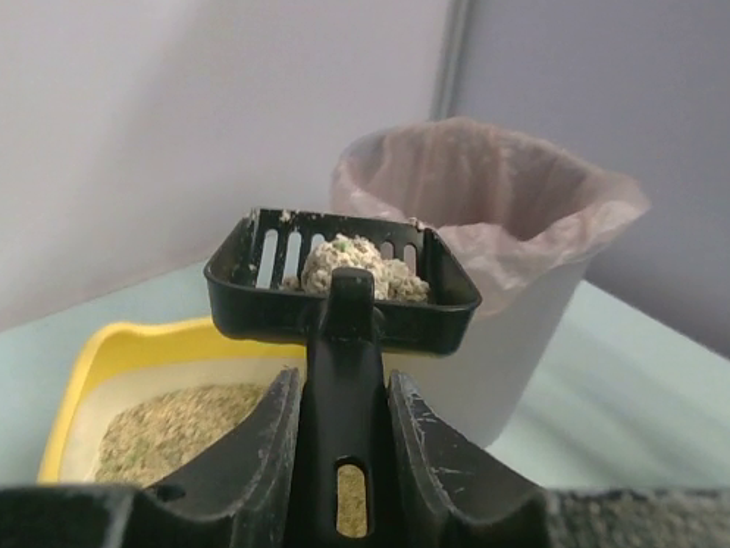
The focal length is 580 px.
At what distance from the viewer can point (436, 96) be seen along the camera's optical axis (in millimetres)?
1042

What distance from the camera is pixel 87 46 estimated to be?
1.990 feet

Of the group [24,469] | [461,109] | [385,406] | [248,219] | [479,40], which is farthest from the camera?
[461,109]

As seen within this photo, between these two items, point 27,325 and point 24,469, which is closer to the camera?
point 24,469

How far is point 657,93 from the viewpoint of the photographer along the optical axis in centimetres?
79.5

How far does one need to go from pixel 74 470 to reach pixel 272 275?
0.34 meters

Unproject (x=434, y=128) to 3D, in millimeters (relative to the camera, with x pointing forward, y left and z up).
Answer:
(597, -70, 148)

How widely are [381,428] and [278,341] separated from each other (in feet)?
0.28

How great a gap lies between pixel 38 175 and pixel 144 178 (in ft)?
0.41

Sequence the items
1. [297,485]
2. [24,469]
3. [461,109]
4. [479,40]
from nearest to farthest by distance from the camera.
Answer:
[297,485]
[24,469]
[479,40]
[461,109]

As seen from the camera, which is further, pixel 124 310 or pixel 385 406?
pixel 124 310

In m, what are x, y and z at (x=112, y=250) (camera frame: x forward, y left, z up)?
(0.737, 0.327, 0.030)

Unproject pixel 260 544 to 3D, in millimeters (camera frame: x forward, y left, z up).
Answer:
(70, 13, -34)

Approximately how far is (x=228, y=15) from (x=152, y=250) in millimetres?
316

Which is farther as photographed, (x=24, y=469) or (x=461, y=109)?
(x=461, y=109)

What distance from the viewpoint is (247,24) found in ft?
2.38

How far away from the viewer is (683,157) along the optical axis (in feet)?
2.61

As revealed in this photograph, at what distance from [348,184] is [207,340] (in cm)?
19.4

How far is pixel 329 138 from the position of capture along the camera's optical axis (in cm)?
91.3

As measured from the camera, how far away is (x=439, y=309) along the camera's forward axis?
20.1 centimetres

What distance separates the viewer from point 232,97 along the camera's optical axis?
0.76 m

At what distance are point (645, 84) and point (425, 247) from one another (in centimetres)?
67.5

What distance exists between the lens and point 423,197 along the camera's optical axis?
62.2 centimetres
